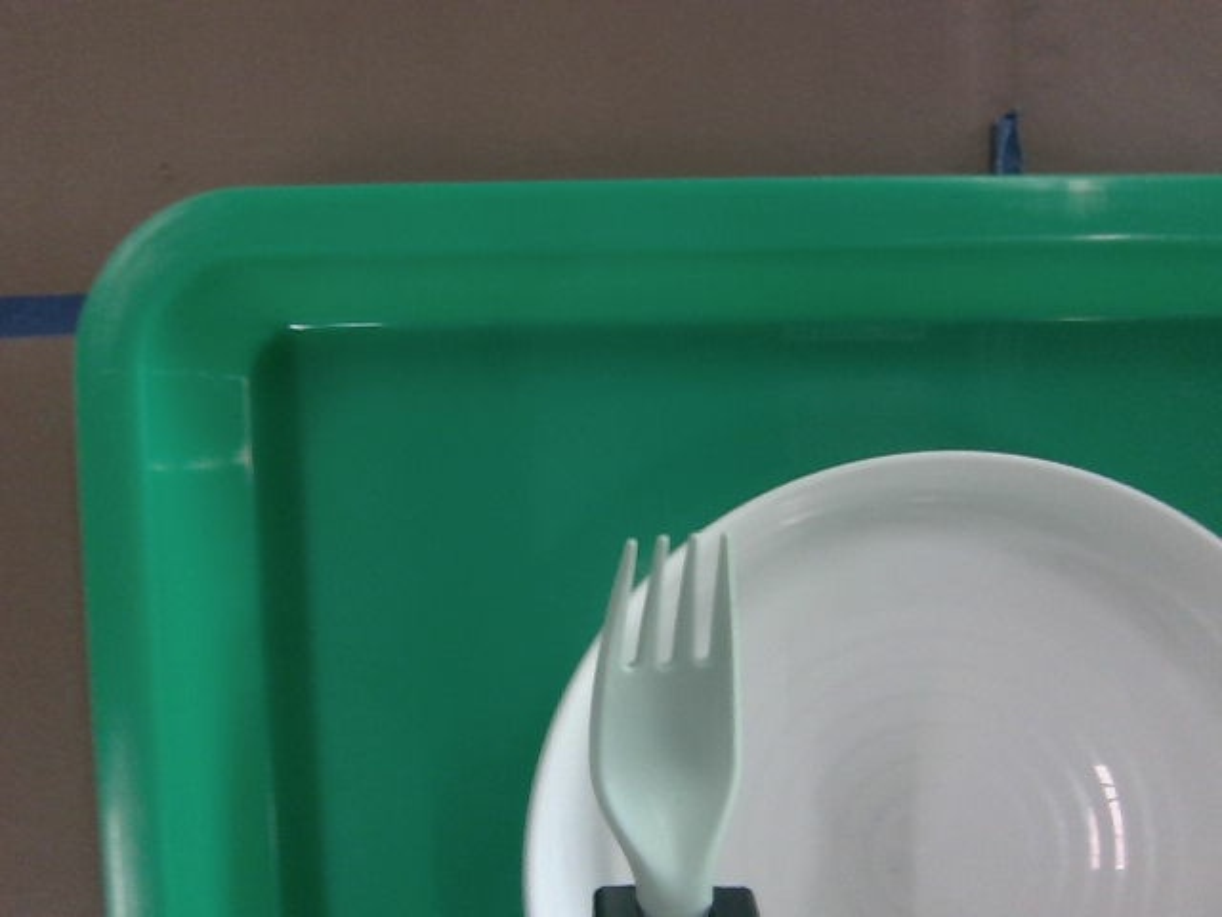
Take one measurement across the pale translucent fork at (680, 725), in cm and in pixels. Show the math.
Physical size ≈ 2.4 cm
Endpoints: (590, 725), (736, 725)
Size in the image = 736 - 590 = 146 px
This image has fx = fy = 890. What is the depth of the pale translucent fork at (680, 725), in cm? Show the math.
Distance = focal length × physical size / size in the image = 890 × 2.4 / 146 = 14.6 cm
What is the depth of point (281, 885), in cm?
20.9
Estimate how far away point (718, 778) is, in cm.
14.1
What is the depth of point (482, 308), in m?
0.199
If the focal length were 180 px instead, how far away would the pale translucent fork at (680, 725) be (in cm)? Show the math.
Distance = focal length × physical size / size in the image = 180 × 2.4 / 146 = 3.0 cm
